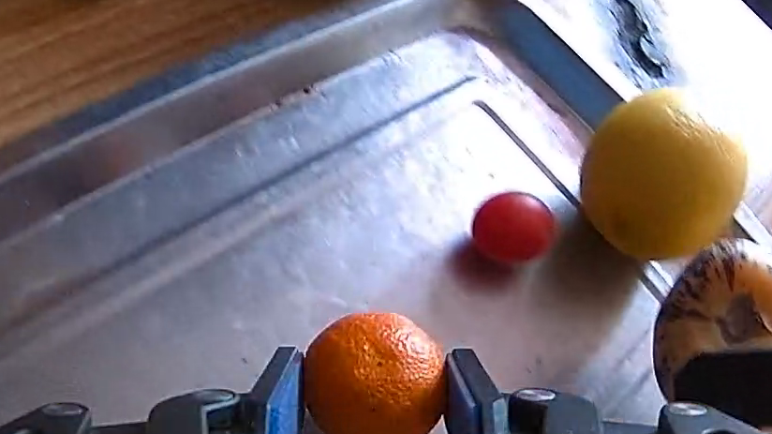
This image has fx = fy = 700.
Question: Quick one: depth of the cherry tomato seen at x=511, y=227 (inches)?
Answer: 7.9in

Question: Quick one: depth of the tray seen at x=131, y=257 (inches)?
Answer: 7.1in

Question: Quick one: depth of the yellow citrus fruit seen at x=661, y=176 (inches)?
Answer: 7.6in

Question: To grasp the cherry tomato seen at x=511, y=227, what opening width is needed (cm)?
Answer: 2.6cm

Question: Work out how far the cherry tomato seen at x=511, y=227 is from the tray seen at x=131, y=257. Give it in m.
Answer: 0.108m

